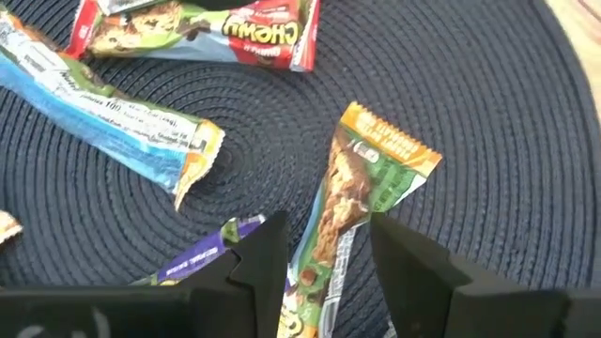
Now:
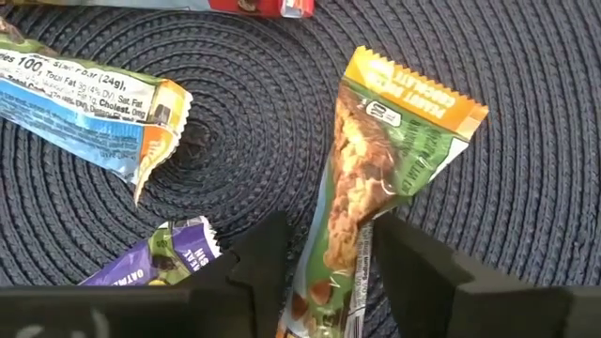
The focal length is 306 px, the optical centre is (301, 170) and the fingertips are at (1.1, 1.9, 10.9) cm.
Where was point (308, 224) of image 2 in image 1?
[304, 228]
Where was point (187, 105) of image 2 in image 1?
[220, 139]
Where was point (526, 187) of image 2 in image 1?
[475, 205]
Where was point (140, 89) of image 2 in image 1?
[186, 126]
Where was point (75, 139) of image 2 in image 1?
[137, 159]
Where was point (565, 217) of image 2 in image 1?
[505, 229]
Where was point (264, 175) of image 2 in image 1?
[272, 190]
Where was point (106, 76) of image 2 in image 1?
[164, 116]
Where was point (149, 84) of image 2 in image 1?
[193, 122]
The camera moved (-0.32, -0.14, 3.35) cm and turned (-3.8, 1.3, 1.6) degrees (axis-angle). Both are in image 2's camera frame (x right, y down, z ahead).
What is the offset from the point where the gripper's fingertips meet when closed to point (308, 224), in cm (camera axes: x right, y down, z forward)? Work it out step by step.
Match in image 1: (304, 228)
Lens distortion: small
Without the rotation = (304, 228) rotated by (3.8, -1.3, -1.6) degrees = (298, 207)
Shift in y = 207 - 224 = -17 px
Pixels from centre = 207 - 170 = 37 px
Depth = (focal length * move down - pixels from centre * move ahead) / shift = (306 * (-0.14) - 37 * 3.35) / (-17) = (-42.84 - 123.95) / (-17) = -166.79 / (-17) = 9.8 cm
Right of the camera = (x - centre x) * depth / focal length = (308 - 301) * 9.8 / 306 = 0.2 cm
Down from the camera = (y - centre y) * depth / focal length = (224 - 170) * 9.8 / 306 = 1.7 cm
From the fingertips = (right, down, depth) - fingertips = (0.2, 1.7, 9.8) - (1.1, 1.9, 10.9) = (-0.9, -0.2, -1.1) cm
Would the fingertips close on that exact spot? yes
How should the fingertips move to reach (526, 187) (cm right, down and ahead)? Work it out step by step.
Match in image 1: (475, 205)
Lens distortion: small
Without the rotation = (475, 205) rotated by (3.8, -1.3, -1.6) degrees = (466, 180)
Shift in x = 466 - 526 = -60 px
Pixels from centre = 466 - 301 = 165 px
Depth = (focal length * move right - pixels from centre * move ahead) / shift = (306 * (-0.32) - 165 * 3.35) / (-60) = (-97.92 - 552.75) / (-60) = -650.67 / (-60) = 10.8 cm
Right of the camera = (x - centre x) * depth / focal length = (526 - 301) * 10.8 / 306 = 7.9 cm
Down from the camera = (y - centre y) * depth / focal length = (187 - 170) * 10.8 / 306 = 0.6 cm
From the fingertips = (right, down, depth) - fingertips = (7.9, 0.6, 10.8) - (1.1, 1.9, 10.9) = (6.8, -1.3, -0.1) cm
Would the fingertips close on that exact spot? no
